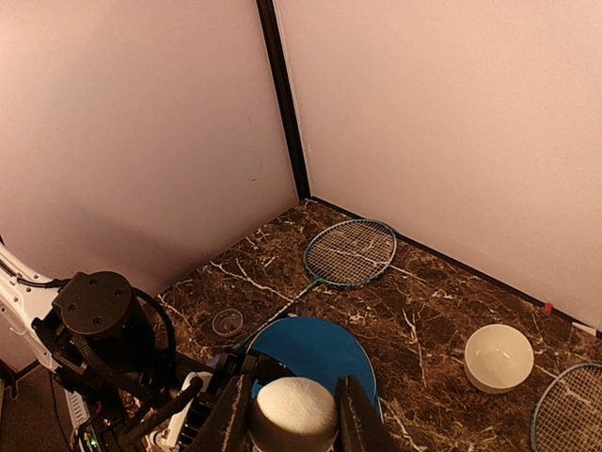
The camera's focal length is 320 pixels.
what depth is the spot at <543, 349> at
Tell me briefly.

About 43.1 centimetres from the camera.

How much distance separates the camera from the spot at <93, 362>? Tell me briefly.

Maybe 18.2 centimetres.

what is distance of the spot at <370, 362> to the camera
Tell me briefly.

About 51.5 centimetres.

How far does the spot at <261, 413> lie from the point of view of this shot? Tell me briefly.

Approximately 8.2 centimetres.

